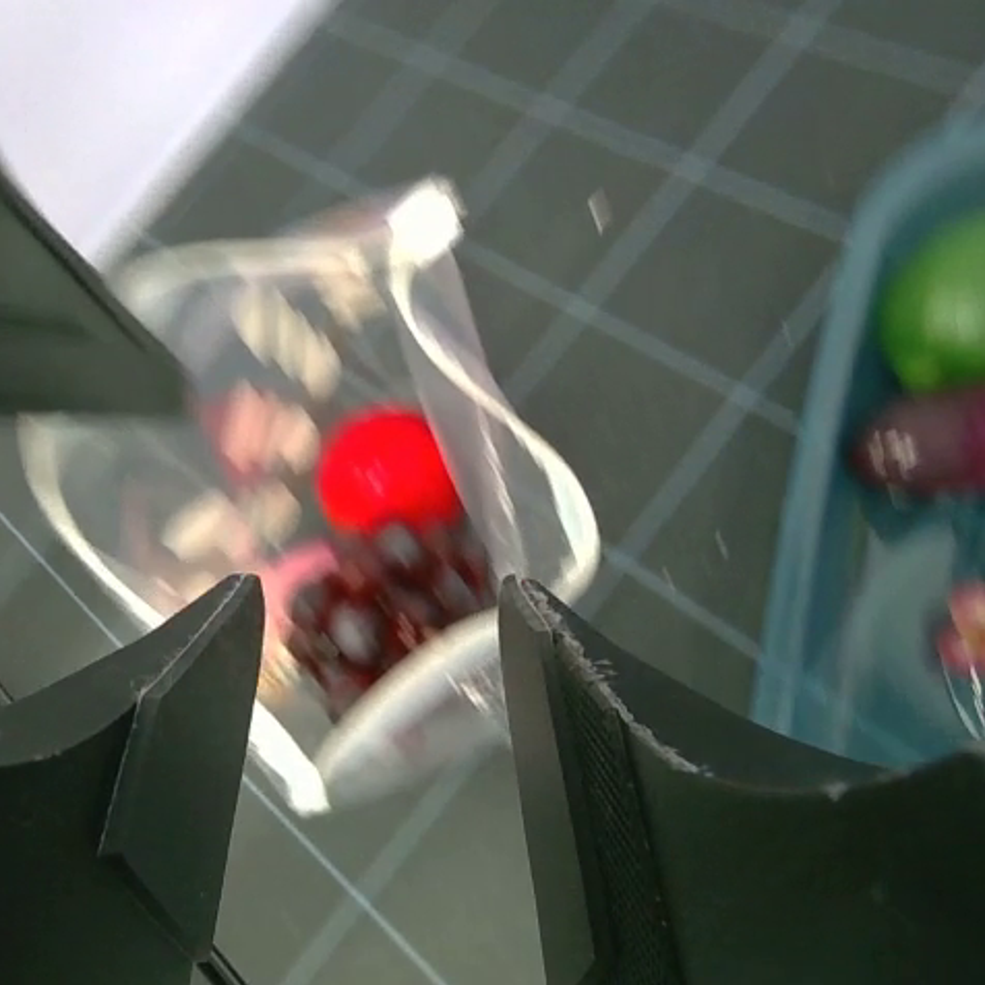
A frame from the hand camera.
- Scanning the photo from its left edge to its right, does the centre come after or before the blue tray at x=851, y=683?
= before
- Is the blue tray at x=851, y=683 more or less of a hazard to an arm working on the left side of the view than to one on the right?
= less
